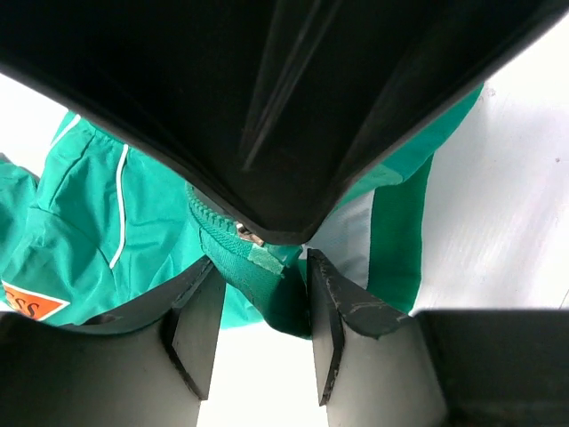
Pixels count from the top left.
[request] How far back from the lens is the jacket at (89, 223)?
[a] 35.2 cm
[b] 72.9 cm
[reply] [a]
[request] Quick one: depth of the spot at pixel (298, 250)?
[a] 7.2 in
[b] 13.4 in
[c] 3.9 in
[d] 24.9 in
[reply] [c]
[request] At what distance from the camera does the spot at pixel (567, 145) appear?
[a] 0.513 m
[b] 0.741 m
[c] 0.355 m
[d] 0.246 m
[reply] [d]
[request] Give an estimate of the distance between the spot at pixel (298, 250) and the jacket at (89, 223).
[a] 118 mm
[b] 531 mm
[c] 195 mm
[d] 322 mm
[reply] [d]
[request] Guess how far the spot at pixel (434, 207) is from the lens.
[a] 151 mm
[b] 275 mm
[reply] [b]
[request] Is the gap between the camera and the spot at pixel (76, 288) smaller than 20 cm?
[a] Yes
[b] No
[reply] [b]
